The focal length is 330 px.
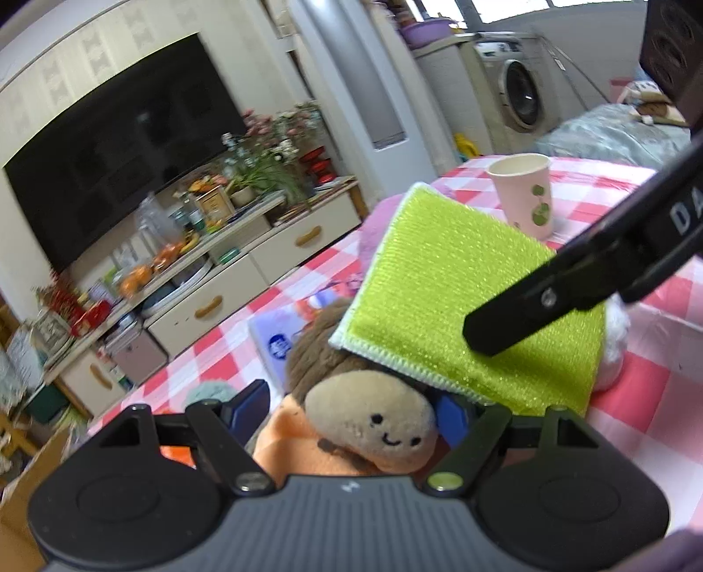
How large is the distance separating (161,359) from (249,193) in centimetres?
73.1

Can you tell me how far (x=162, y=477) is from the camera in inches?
1.99

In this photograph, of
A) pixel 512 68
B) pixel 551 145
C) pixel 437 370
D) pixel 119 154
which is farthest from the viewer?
pixel 512 68

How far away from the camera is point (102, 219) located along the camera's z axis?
101.2 cm

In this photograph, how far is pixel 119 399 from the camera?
3.436 feet

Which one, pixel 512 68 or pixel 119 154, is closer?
pixel 119 154

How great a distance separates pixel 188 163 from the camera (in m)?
1.133

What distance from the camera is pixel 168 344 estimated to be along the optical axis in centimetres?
109.2

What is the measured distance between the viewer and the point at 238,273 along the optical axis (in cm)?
116.3

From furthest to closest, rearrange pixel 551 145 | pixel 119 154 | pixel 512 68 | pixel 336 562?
pixel 512 68 → pixel 119 154 → pixel 551 145 → pixel 336 562

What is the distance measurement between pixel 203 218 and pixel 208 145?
322mm

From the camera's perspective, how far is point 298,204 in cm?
123.8

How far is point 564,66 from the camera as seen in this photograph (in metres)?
1.330

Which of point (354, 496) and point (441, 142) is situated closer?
point (354, 496)

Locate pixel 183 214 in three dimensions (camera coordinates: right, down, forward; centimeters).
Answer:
(-67.9, -38.3, 117.7)

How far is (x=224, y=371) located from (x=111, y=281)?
3.658 ft

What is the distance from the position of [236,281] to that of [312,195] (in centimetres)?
46.8

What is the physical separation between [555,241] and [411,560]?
316mm

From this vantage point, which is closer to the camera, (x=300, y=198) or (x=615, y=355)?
(x=615, y=355)

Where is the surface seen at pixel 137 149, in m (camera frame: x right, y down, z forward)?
(-0.854, -0.639, 1.002)

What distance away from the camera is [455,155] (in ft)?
4.152

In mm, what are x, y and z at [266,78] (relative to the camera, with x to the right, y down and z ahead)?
(-378, -1039, 1189)

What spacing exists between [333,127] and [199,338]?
3.226 feet
